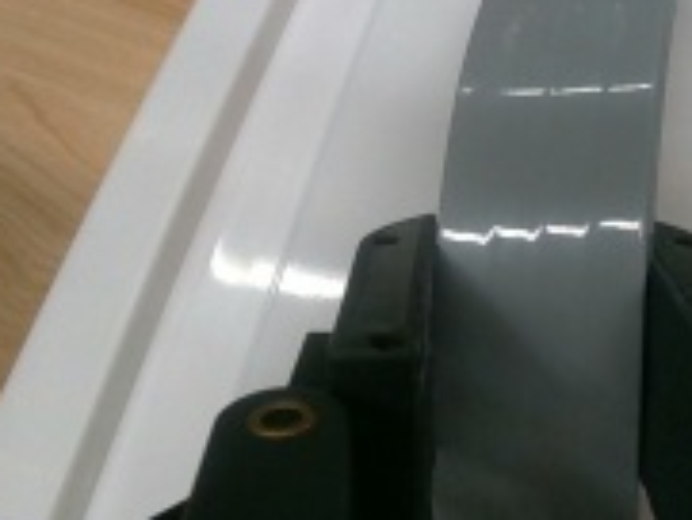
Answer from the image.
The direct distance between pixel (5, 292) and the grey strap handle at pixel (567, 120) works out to 6.2 inches.
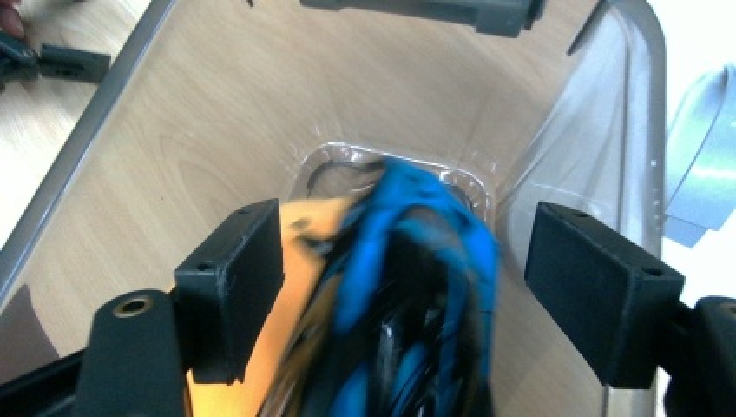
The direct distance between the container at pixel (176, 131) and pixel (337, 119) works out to 4.6 inches.
